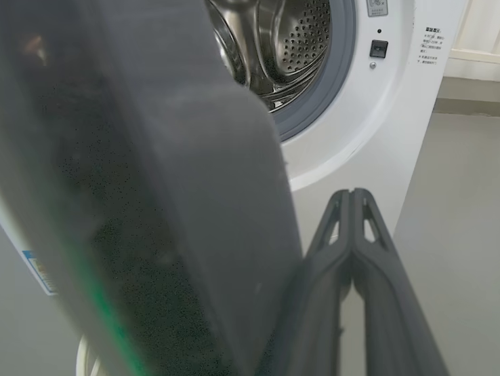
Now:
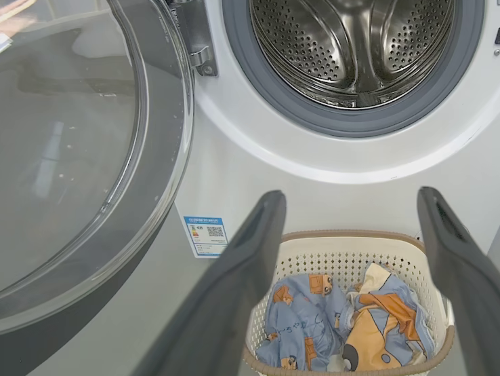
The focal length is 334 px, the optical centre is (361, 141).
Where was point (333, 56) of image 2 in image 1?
[221, 55]
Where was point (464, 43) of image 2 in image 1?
[337, 54]
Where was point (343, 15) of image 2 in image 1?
[225, 12]
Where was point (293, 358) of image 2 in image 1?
out of view
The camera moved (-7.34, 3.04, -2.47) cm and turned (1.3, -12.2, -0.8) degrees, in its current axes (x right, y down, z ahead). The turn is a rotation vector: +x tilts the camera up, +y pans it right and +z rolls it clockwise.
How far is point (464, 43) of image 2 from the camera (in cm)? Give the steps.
Same point in image 1: (337, 54)
Lens distortion: small
With the camera's turn undone = (337, 54) rotated by (-1.3, 12.2, 0.8) degrees = (410, 62)
Disparity in x = 410 - 464 = -54 px
Pixels from centre = 410 - 361 = 49 px
Depth = (focal length * move right - pixels from centre * move ahead) / disparity = (334 * (-7.34) - 49 * (-2.47)) / (-54) = (-2451.56 - (-121.03)) / (-54) = -2330.53 / (-54) = 43.2 cm
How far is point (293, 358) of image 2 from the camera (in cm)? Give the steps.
Same point in image 1: out of view, so can't triangulate
Estimated depth: about 43.7 cm
